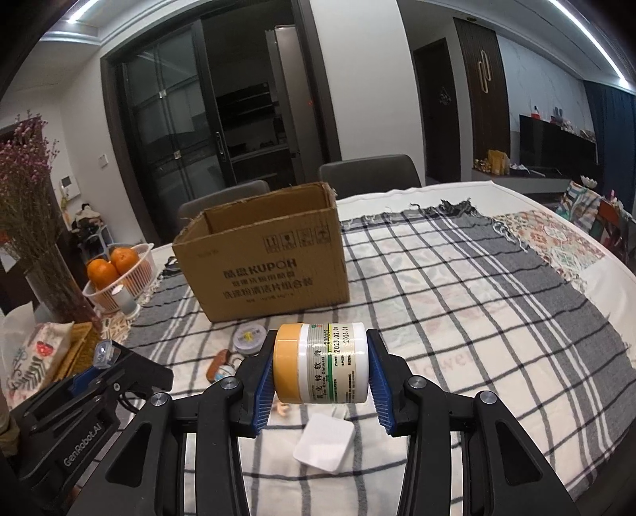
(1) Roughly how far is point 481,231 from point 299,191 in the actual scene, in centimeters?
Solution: About 40.7 centimeters apart.
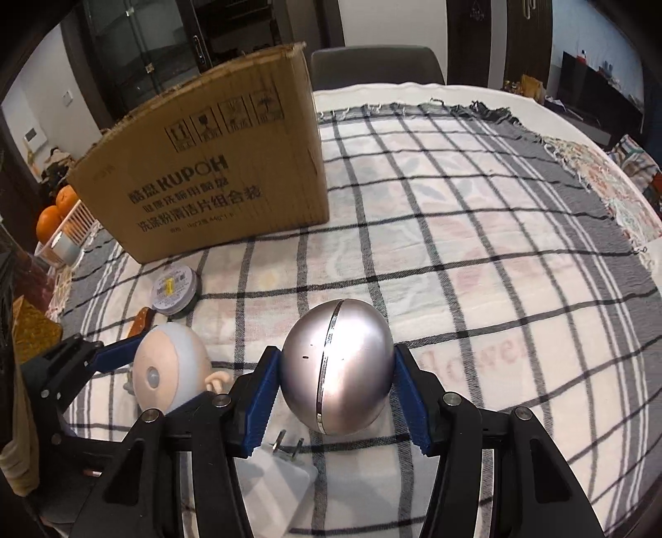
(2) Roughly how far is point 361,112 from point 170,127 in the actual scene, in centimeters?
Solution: About 35.5 centimeters apart.
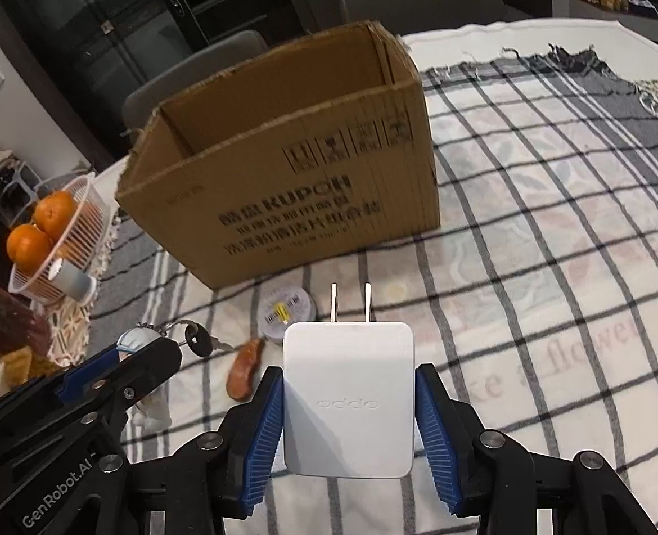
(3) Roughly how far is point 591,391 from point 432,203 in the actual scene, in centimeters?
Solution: About 19.1 centimeters apart.
